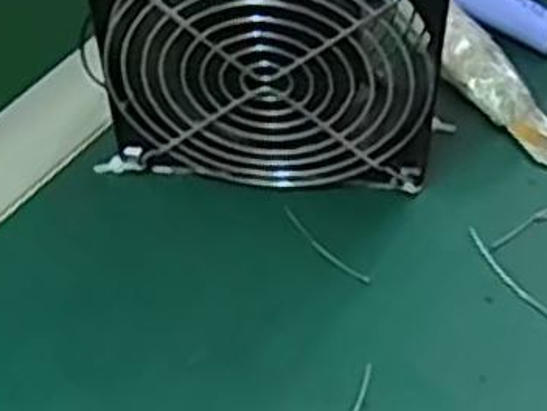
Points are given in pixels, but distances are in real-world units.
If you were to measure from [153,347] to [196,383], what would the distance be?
0.021 m

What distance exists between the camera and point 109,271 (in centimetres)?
39.3

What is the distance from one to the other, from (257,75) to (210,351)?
98mm

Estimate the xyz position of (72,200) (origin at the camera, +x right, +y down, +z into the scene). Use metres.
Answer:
(-0.079, -0.002, 0.413)

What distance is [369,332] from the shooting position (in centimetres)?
37.5

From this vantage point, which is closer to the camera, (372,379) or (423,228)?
(372,379)

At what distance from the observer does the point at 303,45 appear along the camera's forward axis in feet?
1.161

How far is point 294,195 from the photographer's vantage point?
0.411m

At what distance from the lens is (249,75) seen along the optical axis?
36.6 centimetres

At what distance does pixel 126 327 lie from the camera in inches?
14.90

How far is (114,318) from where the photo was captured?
15.00 inches

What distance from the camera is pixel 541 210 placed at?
405mm

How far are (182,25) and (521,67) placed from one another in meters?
0.166

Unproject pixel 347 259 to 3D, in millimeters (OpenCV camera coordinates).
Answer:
(28, 20, 395)

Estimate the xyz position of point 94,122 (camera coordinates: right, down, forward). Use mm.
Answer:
(-71, -33, 412)

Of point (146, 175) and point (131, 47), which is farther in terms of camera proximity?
point (146, 175)

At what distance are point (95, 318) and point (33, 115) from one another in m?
0.088

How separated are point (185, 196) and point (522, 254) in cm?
13.1

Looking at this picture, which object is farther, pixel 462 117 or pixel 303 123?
pixel 462 117

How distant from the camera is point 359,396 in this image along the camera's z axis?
36.1 centimetres

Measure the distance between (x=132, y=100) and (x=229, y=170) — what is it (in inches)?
1.99
